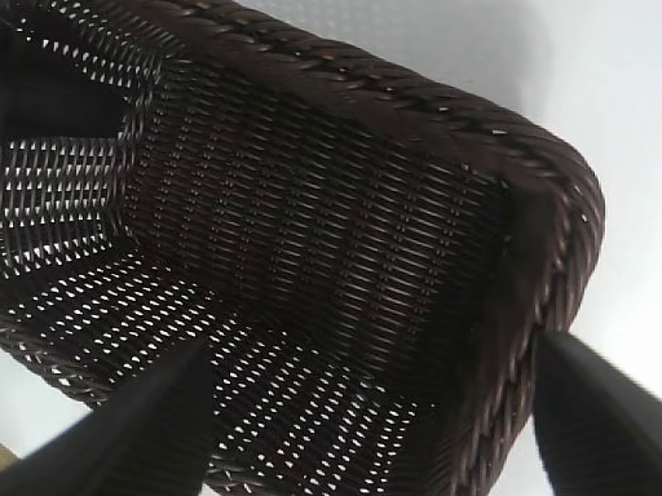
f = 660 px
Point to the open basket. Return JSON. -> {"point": [266, 240]}
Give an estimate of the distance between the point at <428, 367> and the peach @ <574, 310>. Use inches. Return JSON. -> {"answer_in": null}
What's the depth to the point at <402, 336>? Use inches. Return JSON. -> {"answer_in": 13}
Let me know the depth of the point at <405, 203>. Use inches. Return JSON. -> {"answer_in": 12}
